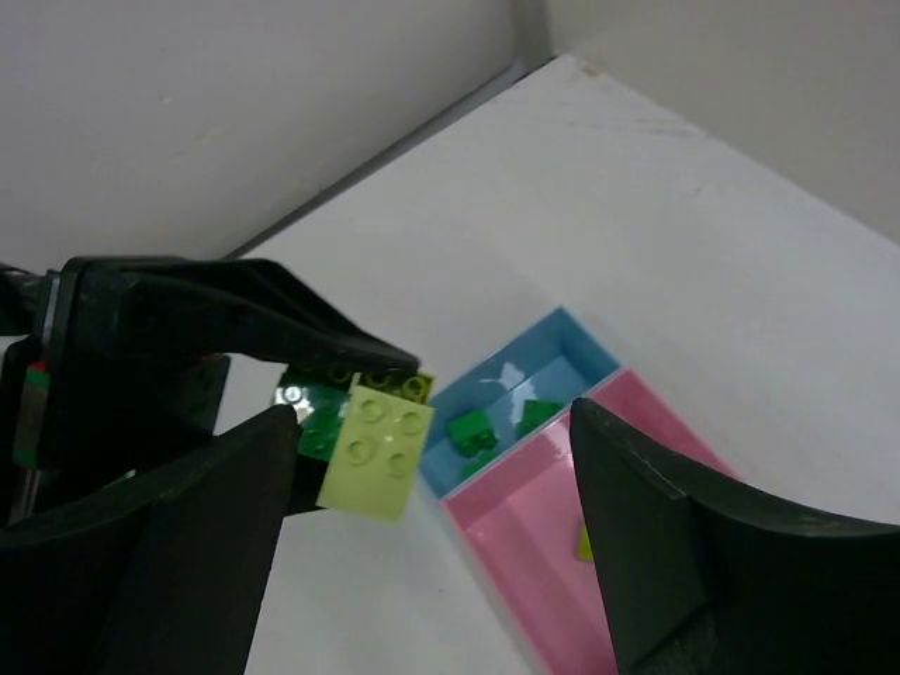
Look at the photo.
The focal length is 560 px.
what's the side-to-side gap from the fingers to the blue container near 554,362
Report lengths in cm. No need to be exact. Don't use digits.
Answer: Right ten centimetres.
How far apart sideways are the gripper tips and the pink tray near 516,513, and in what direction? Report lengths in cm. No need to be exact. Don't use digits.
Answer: Right six centimetres.
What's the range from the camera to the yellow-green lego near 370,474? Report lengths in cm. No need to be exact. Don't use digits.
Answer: Twenty-one centimetres.
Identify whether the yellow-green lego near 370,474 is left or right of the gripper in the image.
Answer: Left.
